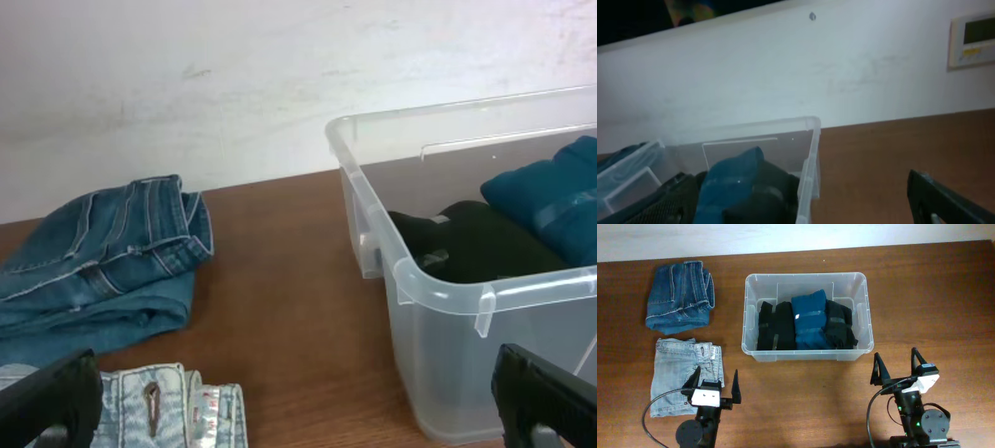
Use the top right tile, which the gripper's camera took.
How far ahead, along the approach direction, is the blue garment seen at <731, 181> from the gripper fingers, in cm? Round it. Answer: 21 cm
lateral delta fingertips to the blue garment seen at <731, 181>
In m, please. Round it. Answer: left 0.12 m
